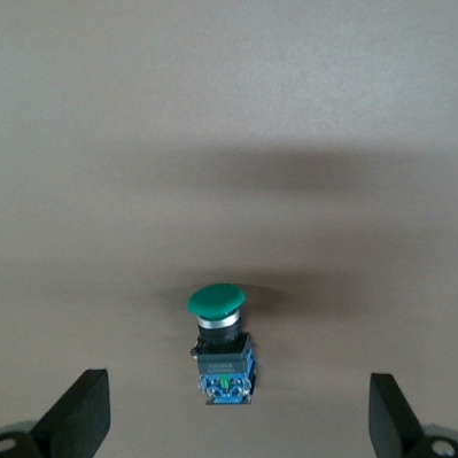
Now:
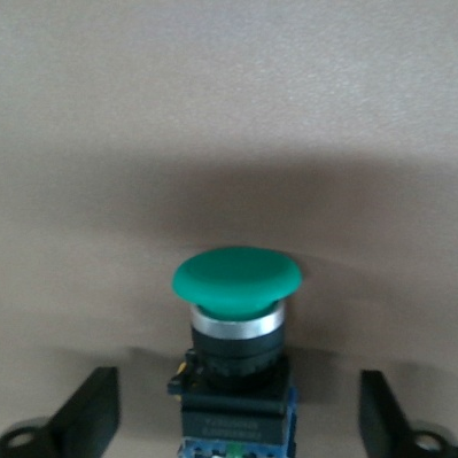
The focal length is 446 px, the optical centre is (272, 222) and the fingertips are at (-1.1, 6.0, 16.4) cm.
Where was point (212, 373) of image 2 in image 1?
[209, 344]
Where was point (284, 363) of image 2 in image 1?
[244, 336]
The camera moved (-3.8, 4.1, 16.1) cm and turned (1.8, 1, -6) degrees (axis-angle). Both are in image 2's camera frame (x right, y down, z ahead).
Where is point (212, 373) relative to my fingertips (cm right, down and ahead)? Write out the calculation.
Same point in image 1: (209, 344)
Lens distortion: small
Corrected for the turn = (209, 344) rotated by (-1.8, -1, 6) degrees = (187, 352)
Parallax in x = 187 - 212 = -25 px
Pixels from centre = 187 - 272 = -85 px
Depth = (focal length * move right - pixels from centre * move ahead) / parallax = (446 * (-3.8) - (-85) * 16.1) / (-25) = (-1694.8 - (-1368.5)) / (-25) = -326.3 / (-25) = 13.1 cm
Right of the camera = (x - centre x) * depth / focal length = (212 - 272) * 13.1 / 446 = -1.8 cm
Down from the camera = (y - centre y) * depth / focal length = (373 - 222) * 13.1 / 446 = 4.4 cm
From the fingertips = (right, down, depth) - fingertips = (-1.8, 4.4, 13.1) - (-1.1, 6.0, 16.4) = (-0.7, -1.6, -3.3) cm
Between the fingers? no
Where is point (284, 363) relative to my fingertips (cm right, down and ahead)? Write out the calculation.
Same point in image 1: (244, 336)
Lens distortion: small
Corrected for the turn = (244, 336) rotated by (-1.8, -1, 6) degrees = (223, 347)
Parallax in x = 223 - 284 = -61 px
Pixels from centre = 223 - 272 = -49 px
Depth = (focal length * move right - pixels from centre * move ahead) / parallax = (446 * (-3.8) - (-49) * 16.1) / (-61) = (-1694.8 - (-788.9)) / (-61) = -905.9 / (-61) = 14.9 cm
Right of the camera = (x - centre x) * depth / focal length = (284 - 272) * 14.9 / 446 = 0.4 cm
Down from the camera = (y - centre y) * depth / focal length = (363 - 222) * 14.9 / 446 = 4.7 cm
From the fingertips = (right, down, depth) - fingertips = (0.4, 4.7, 14.9) - (-1.1, 6.0, 16.4) = (1.5, -1.3, -1.5) cm
Between the fingers? maybe
